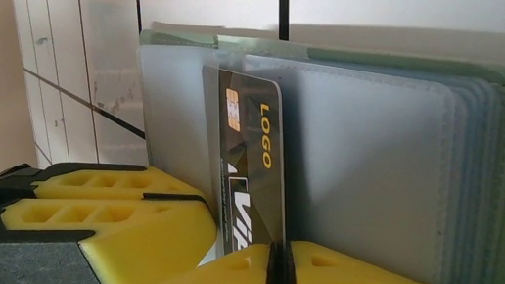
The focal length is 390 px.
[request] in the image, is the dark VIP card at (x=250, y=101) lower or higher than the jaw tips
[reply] higher
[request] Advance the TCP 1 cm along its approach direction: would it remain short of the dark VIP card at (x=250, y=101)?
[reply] yep
